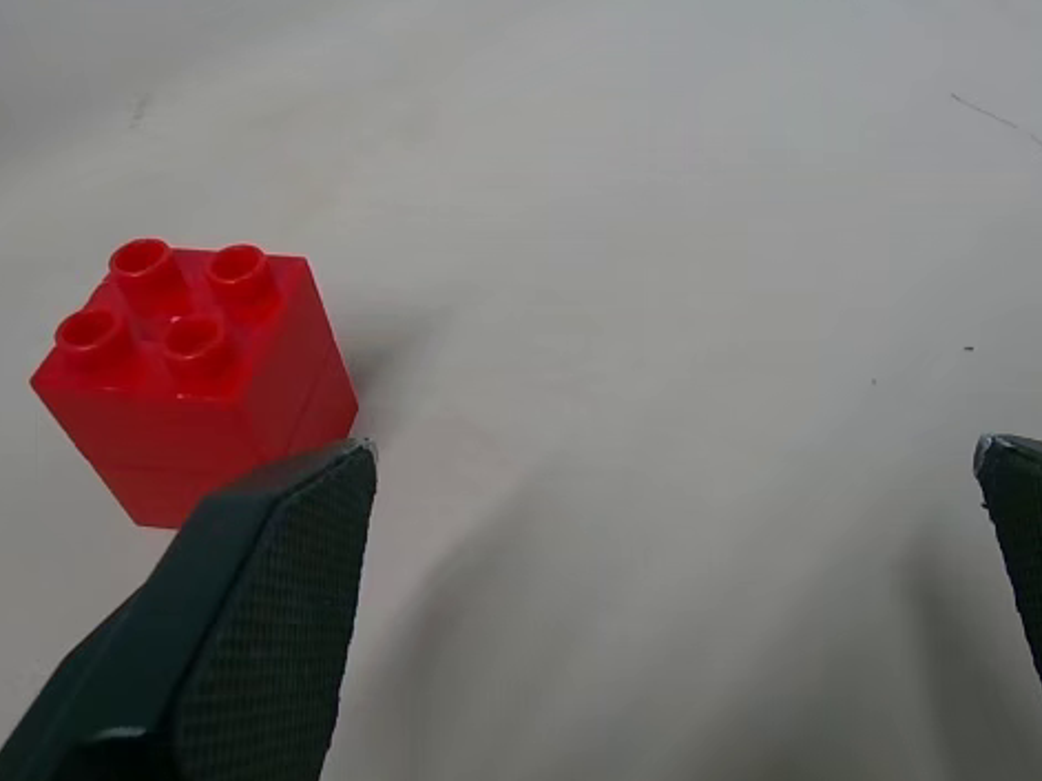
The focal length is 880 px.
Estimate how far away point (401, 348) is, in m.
0.165
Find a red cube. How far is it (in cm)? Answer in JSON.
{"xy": [193, 375], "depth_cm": 11.7}
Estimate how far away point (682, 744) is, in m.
0.115
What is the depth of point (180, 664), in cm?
5.8
